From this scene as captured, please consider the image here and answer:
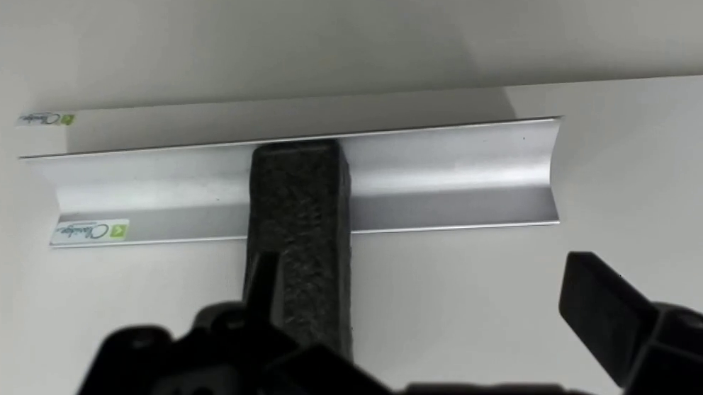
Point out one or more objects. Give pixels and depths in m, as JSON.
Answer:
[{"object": "eraser", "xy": [305, 225], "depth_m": 0.259}]

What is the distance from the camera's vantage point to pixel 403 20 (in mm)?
434

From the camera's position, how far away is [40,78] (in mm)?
439

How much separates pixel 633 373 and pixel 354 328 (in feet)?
0.635

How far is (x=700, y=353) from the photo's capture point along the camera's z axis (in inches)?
4.04

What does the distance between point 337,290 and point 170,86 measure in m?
0.267

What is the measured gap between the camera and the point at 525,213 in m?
0.303

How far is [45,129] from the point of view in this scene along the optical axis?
39.2 cm

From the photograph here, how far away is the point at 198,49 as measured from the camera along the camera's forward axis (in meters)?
0.442

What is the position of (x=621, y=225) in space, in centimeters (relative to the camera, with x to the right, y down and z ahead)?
(15.0, 1.6, 29.9)

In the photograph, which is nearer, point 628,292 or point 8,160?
point 628,292

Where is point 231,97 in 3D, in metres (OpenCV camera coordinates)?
(-0.096, -0.080, 0.413)

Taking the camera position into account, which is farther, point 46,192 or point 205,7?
point 205,7

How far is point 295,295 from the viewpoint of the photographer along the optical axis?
9.57 inches

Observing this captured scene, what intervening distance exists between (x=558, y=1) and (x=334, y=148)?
0.257 m

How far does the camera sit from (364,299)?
286 millimetres

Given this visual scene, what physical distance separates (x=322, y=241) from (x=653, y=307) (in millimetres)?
152

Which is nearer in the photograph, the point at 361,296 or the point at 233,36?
the point at 361,296
